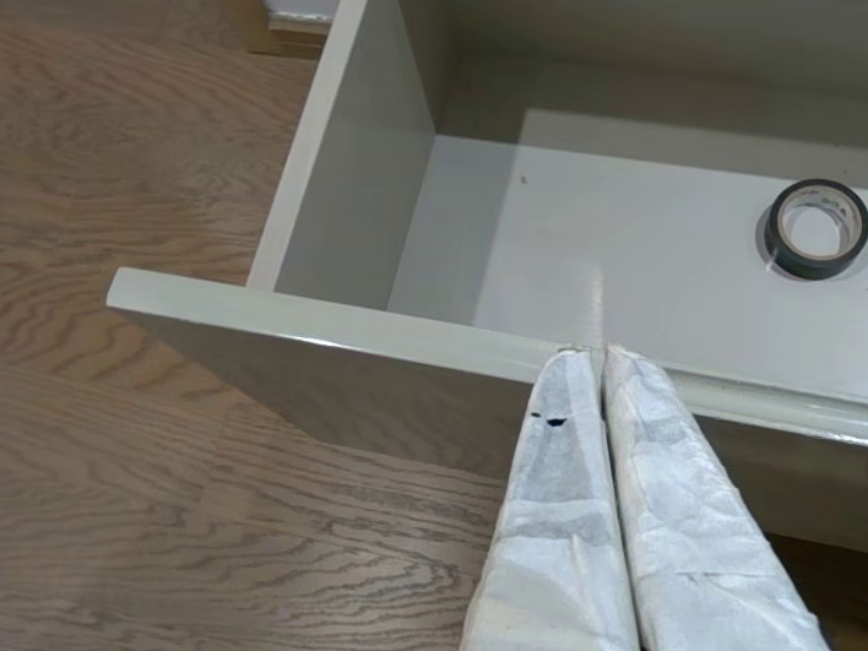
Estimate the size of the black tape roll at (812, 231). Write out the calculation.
Physical span ≈ 7.0 cm
Endpoints: (778, 266), (853, 191)
Span in pixels = √((853 − 778)² + (266 − 191)²) = 106 px
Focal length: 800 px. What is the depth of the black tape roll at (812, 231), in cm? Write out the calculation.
Distance from the camera = focal length × physical span ÷ span in pixels = 800 × 7.0 ÷ 106 = 52.8 cm
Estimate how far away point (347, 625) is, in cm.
87.5
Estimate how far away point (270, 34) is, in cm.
108.4
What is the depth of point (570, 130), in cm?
57.0
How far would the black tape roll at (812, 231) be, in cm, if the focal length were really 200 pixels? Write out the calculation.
Distance from the camera = focal length × physical span ÷ span in pixels = 200 × 7.0 ÷ 106 = 13.2 cm
